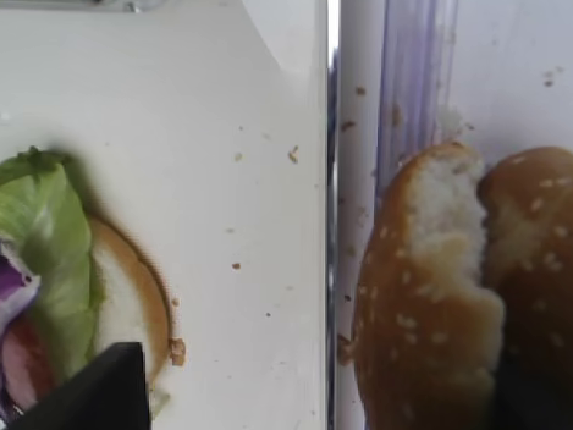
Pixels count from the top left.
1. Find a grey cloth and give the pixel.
Not in frame.
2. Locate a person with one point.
Person not found.
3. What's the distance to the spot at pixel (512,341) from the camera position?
About 0.105 meters.
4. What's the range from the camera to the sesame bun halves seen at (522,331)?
About 0.104 meters.
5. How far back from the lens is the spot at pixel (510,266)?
About 0.109 meters.
